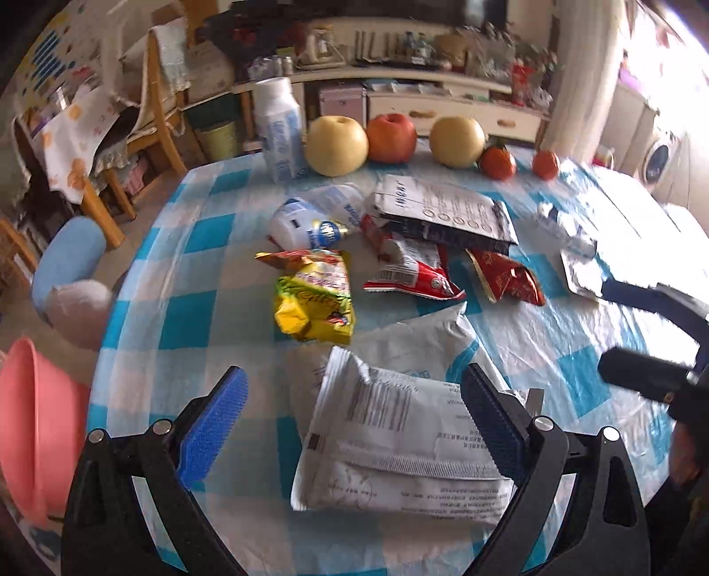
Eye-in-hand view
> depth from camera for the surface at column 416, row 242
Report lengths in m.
Roughly 0.235 m.
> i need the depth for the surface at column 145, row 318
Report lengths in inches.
Roughly 8.1 in.
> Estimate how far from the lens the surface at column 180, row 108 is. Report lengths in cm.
Roughly 95.8 cm.
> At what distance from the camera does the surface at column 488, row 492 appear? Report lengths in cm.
Roughly 10.8 cm.
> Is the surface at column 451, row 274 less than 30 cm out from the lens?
Yes.
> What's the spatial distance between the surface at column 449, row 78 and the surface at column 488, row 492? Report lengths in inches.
Roughly 61.6 in.
